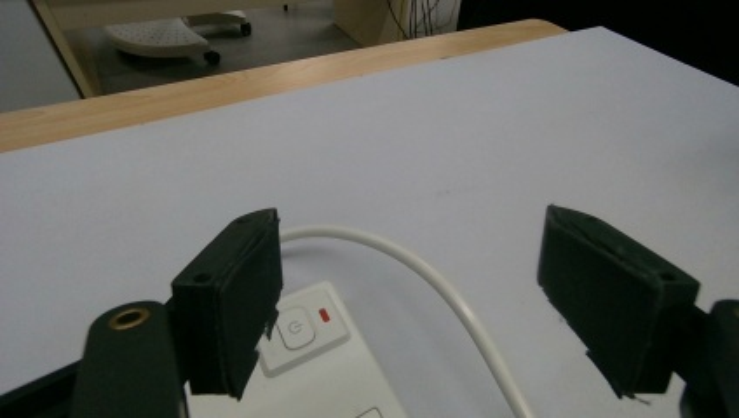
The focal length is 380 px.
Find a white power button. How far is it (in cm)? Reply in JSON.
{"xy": [297, 330], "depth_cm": 16.2}
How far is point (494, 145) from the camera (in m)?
0.32
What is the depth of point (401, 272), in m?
0.22
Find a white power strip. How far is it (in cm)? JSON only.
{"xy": [316, 378], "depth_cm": 15.1}
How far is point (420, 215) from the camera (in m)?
0.25
